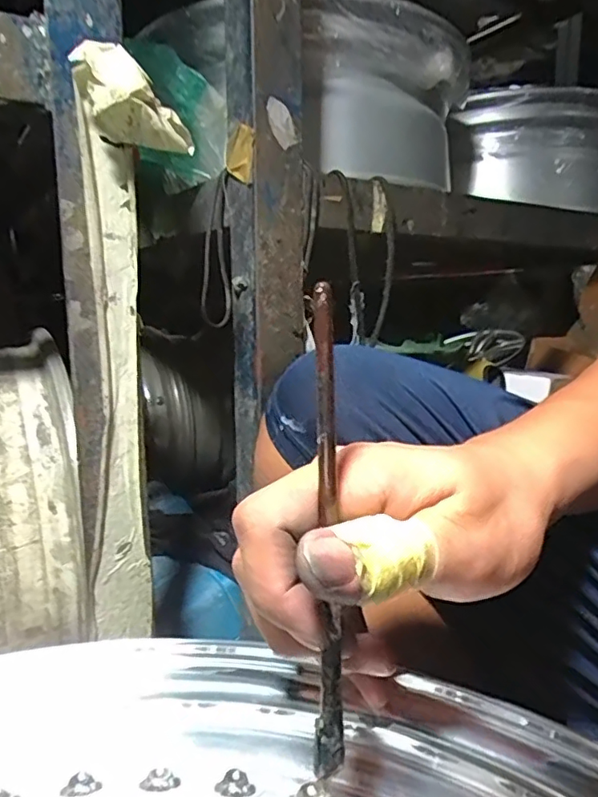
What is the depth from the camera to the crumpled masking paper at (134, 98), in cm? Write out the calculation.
Edge pixels: (85, 40), (170, 152)
True size across the line of sight ≈ 8.5 cm
Size in pixels = sqrt((170 - 85)^2 + (152 - 40)^2) = 141 px
Focal length ≈ 560 px
Depth = focal length * true size / size in pixels = 560 * 8.5 / 141 = 33.8 cm
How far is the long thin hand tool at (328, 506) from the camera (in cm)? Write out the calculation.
Edge pixels: (325, 282), (331, 777)
True size across the line of sight ≈ 15.6 cm
Size in pixels = sqrt((331 - 325)^2 + (777 - 282)^2) = 495 px
Depth = focal length * true size / size in pixels = 560 * 15.6 / 495 = 17.6 cm
